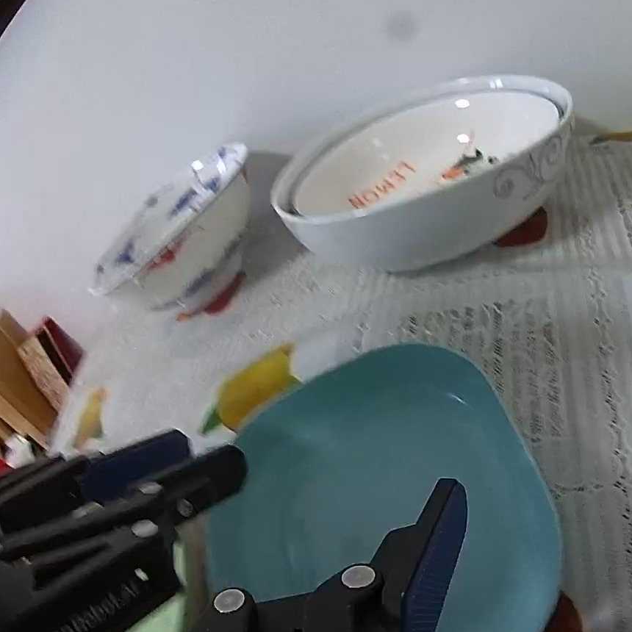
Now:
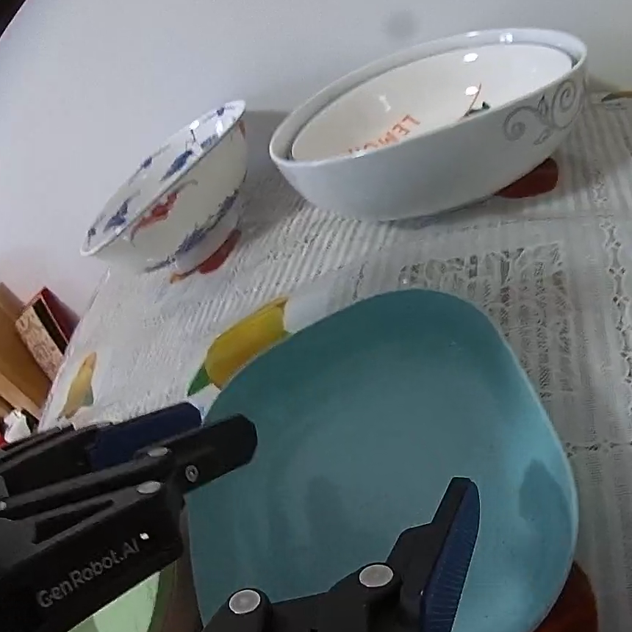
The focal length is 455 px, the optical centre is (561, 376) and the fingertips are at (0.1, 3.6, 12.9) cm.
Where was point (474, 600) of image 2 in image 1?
[469, 624]
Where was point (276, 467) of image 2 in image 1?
[283, 512]
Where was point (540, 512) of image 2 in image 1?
[529, 547]
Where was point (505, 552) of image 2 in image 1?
[497, 582]
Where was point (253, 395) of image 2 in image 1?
[259, 440]
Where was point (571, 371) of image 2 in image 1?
[559, 418]
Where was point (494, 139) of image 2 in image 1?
[485, 197]
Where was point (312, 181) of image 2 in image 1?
[314, 235]
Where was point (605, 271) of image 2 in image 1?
[591, 321]
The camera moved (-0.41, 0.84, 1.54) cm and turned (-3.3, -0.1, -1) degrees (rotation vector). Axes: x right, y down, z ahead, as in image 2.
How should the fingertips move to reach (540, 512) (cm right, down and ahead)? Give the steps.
In image 1: (529, 547)
Lens distortion: too large to triangulate
Depth by eye ≈ 12.8 cm
Right of the camera ≈ -0.6 cm
Down from the camera ≈ 4.0 cm
From the fingertips = (right, down, depth) - fingertips = (-0.6, 4.0, 12.8) - (0.1, 3.6, 12.9) = (-0.7, 0.4, -0.1) cm
Would the fingertips close on that exact spot? yes
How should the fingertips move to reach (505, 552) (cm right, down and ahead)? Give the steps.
In image 1: (497, 582)
Lens distortion: too large to triangulate
Depth by eye ≈ 13.0 cm
Right of the camera ≈ -1.7 cm
Down from the camera ≈ 5.3 cm
From the fingertips = (right, down, depth) - fingertips = (-1.7, 5.3, 13.0) - (0.1, 3.6, 12.9) = (-1.8, 1.7, 0.1) cm
Would the fingertips close on that exact spot? maybe
